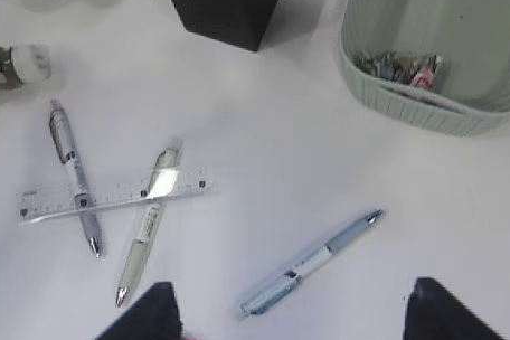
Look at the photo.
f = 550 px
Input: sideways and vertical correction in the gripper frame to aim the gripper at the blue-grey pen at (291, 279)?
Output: 0.5 cm to the right, 17.8 cm down.
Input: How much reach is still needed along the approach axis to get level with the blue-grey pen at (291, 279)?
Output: 26.3 cm.
